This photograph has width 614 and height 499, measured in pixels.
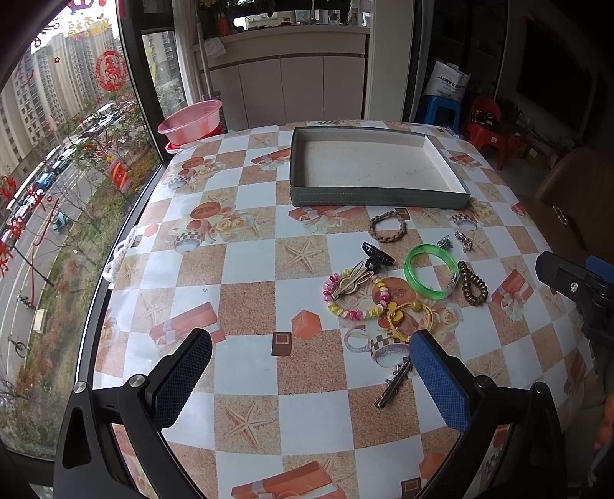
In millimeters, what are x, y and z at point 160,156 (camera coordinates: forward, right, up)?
(1153, -927, 660)

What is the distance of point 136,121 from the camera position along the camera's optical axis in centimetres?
87.5

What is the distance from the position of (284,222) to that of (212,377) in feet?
0.71

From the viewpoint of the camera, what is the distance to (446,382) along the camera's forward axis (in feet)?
0.23

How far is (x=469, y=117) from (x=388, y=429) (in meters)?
2.20

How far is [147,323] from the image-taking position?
0.786ft

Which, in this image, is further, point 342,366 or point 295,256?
point 295,256

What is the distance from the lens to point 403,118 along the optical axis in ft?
4.67

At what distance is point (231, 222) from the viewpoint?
0.33 meters

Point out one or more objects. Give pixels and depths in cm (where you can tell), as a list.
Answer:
- bead bracelet [355, 293]
- green bangle [432, 270]
- checked tablecloth [250, 276]: 27.5 cm
- empty grey tray [378, 199]: 32.6 cm
- brown coil tie [474, 284]
- metal barrette [393, 384]: 19.5 cm

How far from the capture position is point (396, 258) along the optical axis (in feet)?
0.93

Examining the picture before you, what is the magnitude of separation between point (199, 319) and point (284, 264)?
12.0 cm

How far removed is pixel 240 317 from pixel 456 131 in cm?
207.0

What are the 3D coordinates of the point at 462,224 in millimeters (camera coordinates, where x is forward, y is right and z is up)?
(318, 244, 61)

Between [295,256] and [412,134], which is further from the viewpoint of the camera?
[412,134]

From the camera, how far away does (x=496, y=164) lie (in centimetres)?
145.1

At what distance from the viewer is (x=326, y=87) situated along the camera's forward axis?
133.5cm
